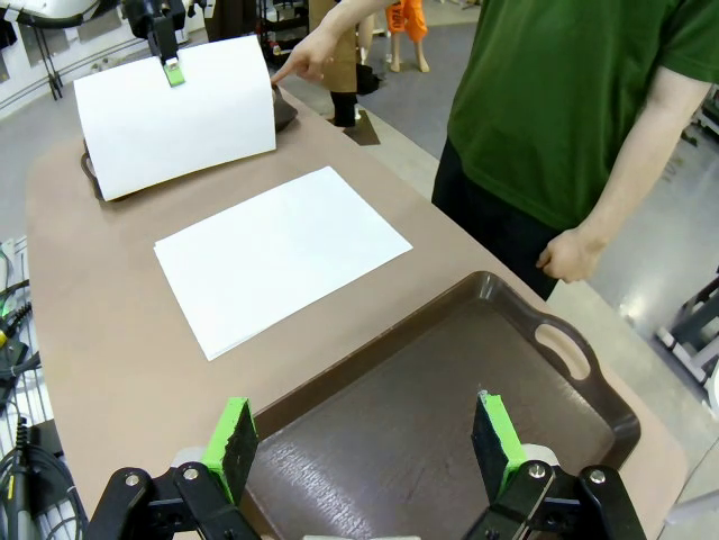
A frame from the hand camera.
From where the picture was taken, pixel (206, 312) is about 470 millimeters away.
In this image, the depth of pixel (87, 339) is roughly 436 millimeters.
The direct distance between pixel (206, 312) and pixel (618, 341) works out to 1670 millimeters.
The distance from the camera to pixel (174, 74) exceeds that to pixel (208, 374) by 78 millimeters.
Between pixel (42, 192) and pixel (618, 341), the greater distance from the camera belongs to pixel (618, 341).
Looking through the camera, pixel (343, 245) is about 539 millimeters away.
